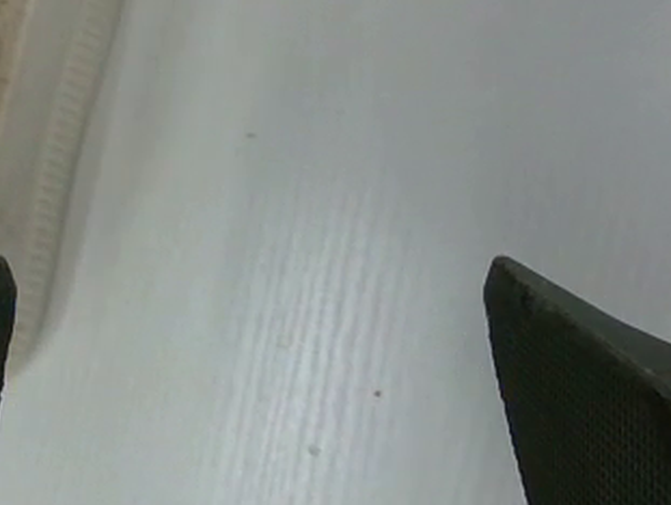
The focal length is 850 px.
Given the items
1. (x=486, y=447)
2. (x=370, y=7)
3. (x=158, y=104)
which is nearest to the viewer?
(x=486, y=447)

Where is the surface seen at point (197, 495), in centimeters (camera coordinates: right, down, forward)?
(-4.7, 8.1, 29.1)

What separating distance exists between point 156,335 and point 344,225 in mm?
79

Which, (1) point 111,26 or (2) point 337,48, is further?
(1) point 111,26

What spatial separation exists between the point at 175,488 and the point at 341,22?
170 mm

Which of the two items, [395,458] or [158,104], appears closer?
[395,458]

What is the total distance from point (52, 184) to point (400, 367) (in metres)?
0.144

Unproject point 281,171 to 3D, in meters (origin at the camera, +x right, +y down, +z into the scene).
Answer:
(-0.019, -0.028, 0.291)

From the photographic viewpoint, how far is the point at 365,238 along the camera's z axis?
280 millimetres

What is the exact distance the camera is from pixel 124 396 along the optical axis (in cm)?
30.3

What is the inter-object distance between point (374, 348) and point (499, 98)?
0.089 meters

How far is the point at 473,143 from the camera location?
27.1cm

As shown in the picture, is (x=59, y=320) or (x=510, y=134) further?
(x=59, y=320)

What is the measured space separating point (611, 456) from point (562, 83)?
0.599 feet

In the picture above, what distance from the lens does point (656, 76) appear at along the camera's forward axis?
0.840ft

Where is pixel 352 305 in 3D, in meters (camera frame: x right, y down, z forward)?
(0.005, 0.017, 0.279)

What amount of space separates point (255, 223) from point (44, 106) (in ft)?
0.292

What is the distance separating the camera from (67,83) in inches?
11.99

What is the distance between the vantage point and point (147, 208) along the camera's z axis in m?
0.305

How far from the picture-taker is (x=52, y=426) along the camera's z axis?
1.018 ft

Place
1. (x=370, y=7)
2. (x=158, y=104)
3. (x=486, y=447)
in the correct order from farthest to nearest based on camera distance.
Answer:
(x=158, y=104) → (x=370, y=7) → (x=486, y=447)

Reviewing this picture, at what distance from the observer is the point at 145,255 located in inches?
11.98

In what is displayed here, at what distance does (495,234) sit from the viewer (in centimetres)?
26.8
